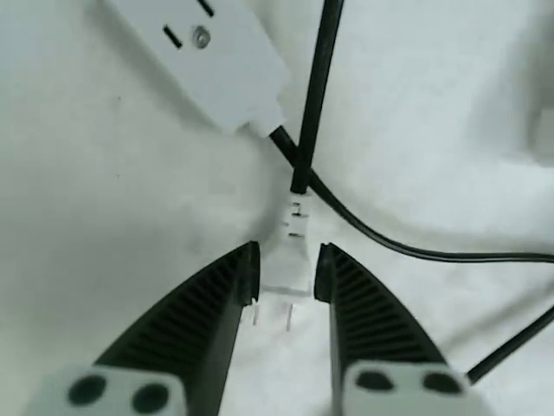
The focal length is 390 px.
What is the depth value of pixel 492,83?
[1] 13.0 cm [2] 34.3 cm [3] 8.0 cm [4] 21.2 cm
[1]
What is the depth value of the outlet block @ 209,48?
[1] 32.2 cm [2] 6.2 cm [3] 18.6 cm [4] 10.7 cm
[4]
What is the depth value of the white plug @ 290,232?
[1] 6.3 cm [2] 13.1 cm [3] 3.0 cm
[2]
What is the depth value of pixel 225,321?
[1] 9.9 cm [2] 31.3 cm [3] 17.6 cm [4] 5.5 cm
[1]
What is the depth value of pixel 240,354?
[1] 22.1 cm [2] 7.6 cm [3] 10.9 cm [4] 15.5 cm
[4]
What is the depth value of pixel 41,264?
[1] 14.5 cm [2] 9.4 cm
[1]
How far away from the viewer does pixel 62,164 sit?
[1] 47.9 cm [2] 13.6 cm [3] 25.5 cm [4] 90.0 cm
[2]
